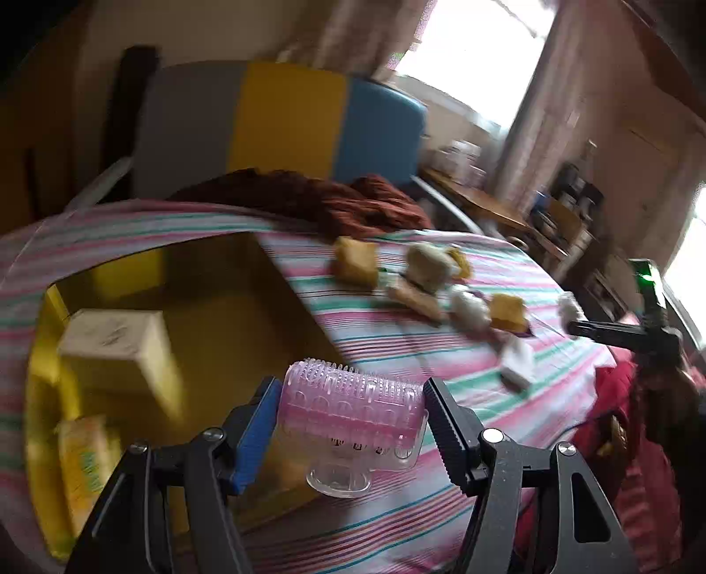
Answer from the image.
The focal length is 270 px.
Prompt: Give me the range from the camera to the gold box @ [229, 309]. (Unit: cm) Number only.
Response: 27.7

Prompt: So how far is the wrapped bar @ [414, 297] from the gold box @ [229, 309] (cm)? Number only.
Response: 23.1

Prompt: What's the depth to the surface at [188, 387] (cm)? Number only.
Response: 20.1

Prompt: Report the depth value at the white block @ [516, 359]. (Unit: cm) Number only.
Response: 33.7

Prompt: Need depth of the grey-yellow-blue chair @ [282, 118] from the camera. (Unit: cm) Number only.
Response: 74.7

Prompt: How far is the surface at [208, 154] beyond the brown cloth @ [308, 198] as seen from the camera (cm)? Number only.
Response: 29.5

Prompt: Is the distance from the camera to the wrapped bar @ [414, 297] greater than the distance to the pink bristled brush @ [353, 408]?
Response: yep

